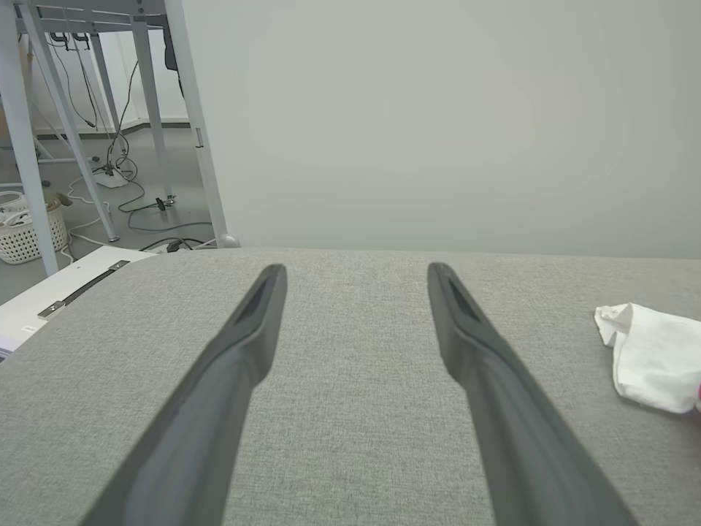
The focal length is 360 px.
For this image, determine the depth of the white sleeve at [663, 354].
25.3 centimetres.

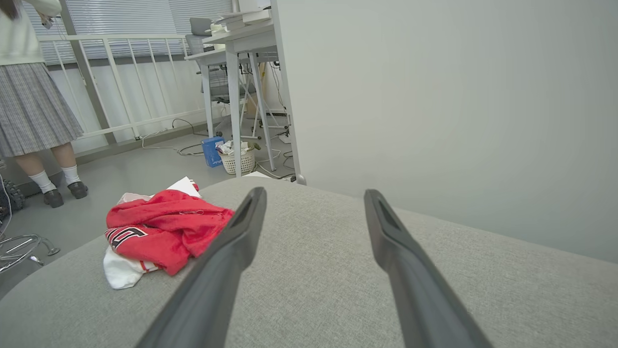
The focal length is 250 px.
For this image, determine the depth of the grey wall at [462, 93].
45.9 centimetres.

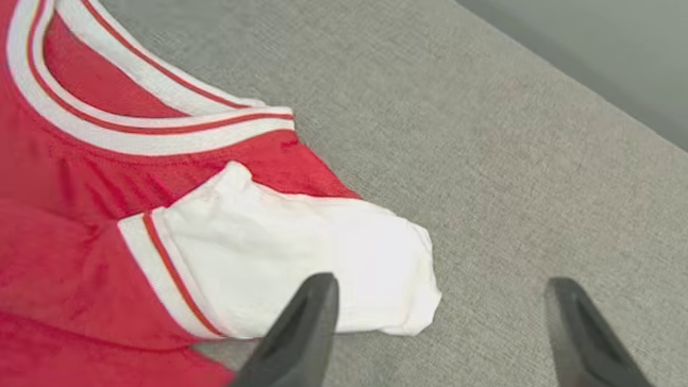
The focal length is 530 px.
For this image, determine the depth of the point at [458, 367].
25.7 centimetres.

